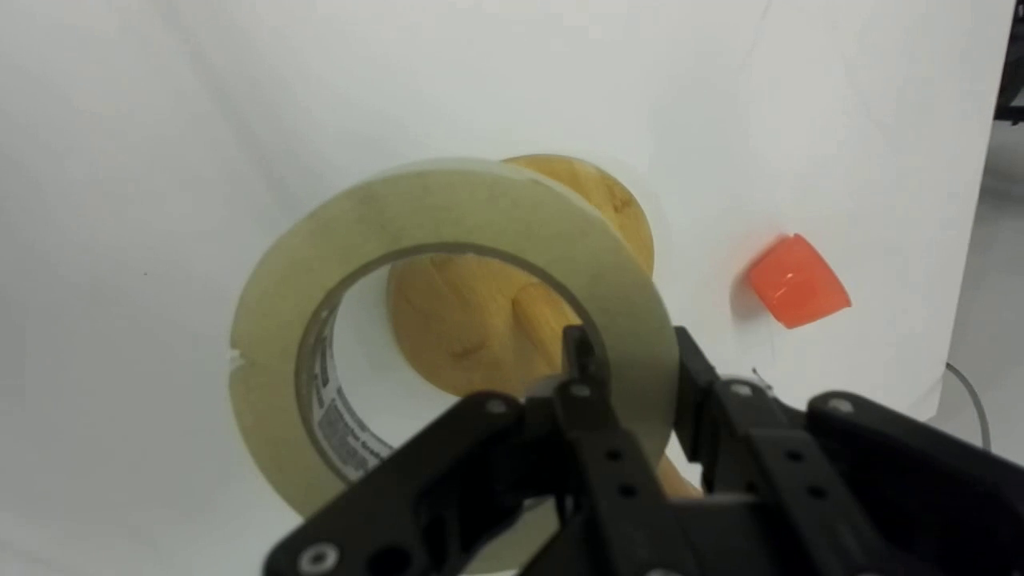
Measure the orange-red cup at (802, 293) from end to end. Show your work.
Actual span ≈ 5.6 cm
Opposite edges: (769, 248), (821, 319)
Span in the image = sqrt((821 - 769)^2 + (319 - 248)^2) = 88 px
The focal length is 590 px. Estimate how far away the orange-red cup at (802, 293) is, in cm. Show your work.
Depth = focal length * actual span / span in the image = 590 * 5.6 / 88 = 37.5 cm
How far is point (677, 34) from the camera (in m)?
0.299
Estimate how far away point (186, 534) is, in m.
0.369
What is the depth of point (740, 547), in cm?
8.6
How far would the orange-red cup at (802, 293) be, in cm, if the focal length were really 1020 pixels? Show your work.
Depth = focal length * actual span / span in the image = 1020 * 5.6 / 88 = 64.9 cm
